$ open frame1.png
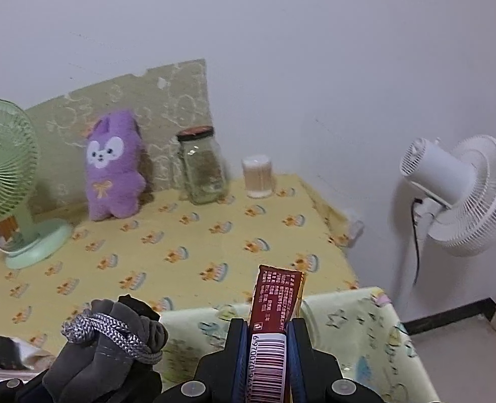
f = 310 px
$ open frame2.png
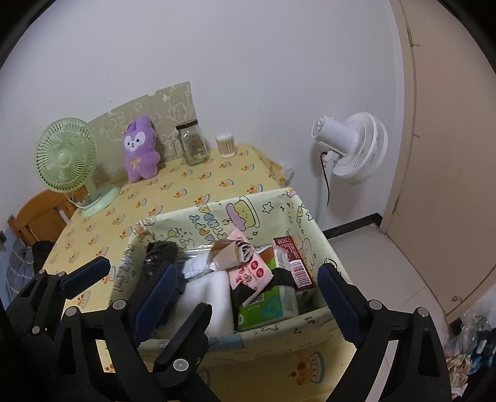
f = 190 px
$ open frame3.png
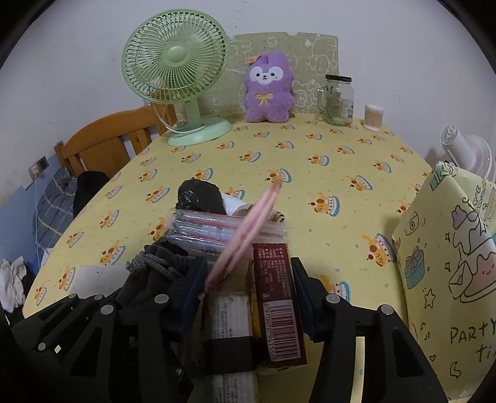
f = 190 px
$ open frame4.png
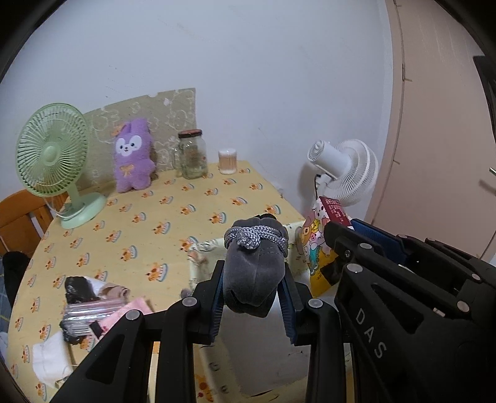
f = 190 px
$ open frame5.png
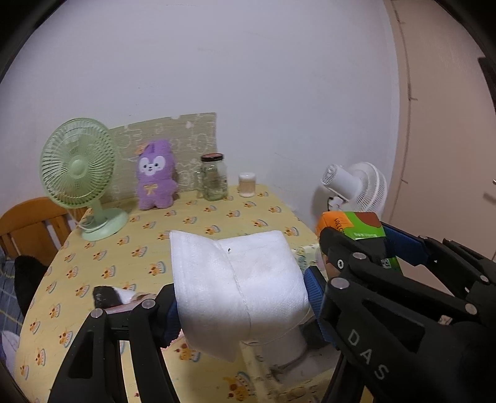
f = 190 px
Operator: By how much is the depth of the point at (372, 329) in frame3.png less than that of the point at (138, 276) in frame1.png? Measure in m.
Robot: 0.348 m
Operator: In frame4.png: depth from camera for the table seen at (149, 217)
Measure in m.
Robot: 0.385 m
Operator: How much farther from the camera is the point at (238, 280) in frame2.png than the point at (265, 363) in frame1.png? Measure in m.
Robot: 0.070 m
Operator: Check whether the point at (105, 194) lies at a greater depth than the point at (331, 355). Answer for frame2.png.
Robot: yes
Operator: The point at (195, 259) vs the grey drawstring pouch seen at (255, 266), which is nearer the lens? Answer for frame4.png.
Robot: the grey drawstring pouch seen at (255, 266)
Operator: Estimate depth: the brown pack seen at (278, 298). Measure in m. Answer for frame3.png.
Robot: 0.088 m
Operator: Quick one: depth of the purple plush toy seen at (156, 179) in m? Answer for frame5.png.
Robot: 0.523 m
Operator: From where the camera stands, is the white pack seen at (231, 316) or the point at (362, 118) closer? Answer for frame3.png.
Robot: the white pack seen at (231, 316)
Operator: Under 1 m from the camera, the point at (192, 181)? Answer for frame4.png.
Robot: yes
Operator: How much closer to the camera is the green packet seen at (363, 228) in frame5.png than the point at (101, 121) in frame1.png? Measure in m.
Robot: 0.489 m
